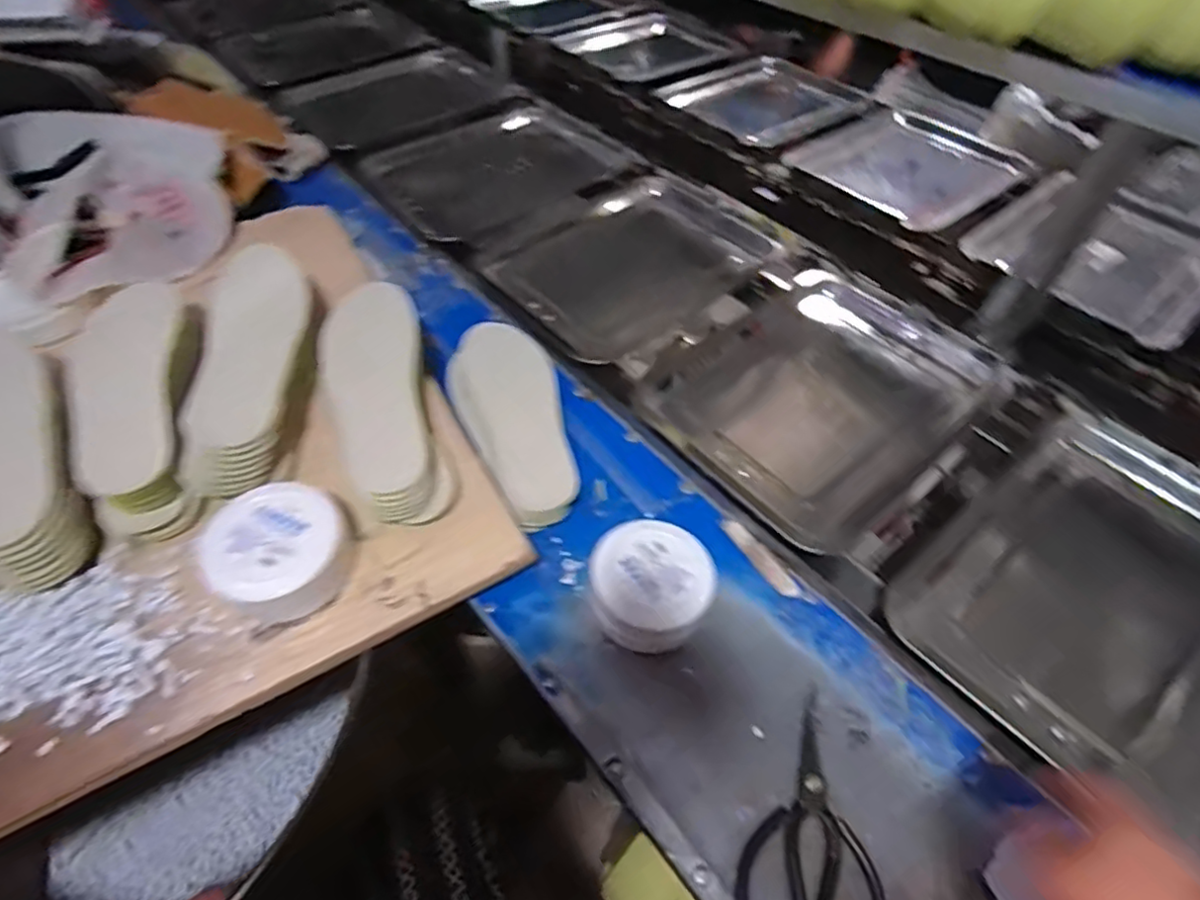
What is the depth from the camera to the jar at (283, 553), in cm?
50.8
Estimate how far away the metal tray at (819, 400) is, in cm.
69.4
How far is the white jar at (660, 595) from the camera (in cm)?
55.1
